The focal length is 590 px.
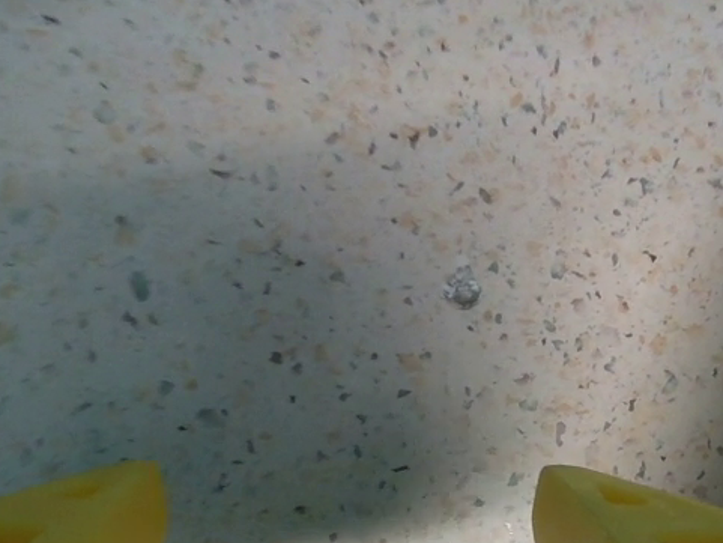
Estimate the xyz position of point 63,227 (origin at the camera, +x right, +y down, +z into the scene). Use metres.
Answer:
(-0.056, -0.008, 0.108)

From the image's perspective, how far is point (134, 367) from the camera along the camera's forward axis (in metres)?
0.109

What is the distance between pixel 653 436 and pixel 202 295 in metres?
0.099

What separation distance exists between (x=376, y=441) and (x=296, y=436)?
0.016 metres

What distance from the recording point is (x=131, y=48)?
112mm

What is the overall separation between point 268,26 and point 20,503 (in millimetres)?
94

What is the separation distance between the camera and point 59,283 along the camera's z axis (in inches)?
4.24

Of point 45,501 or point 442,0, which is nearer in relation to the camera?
point 45,501

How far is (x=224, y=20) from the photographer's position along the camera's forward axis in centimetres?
11.5

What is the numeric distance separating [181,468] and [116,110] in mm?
70

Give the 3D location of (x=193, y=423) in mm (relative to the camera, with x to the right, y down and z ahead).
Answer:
(-32, 29, 111)

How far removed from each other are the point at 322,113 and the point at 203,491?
77mm

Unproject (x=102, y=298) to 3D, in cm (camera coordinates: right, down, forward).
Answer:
(-4.9, 0.5, 10.9)

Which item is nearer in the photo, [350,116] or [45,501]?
[45,501]

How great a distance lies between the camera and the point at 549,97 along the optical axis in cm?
12.6

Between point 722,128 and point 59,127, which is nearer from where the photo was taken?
point 59,127

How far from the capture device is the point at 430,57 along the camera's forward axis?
0.400 ft

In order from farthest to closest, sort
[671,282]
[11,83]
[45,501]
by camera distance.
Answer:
[671,282], [11,83], [45,501]

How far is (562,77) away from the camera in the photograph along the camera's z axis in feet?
0.416

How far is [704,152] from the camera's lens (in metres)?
0.132

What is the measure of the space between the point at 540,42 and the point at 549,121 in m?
0.017

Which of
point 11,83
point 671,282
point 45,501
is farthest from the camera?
point 671,282

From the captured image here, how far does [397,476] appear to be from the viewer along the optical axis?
0.117 m
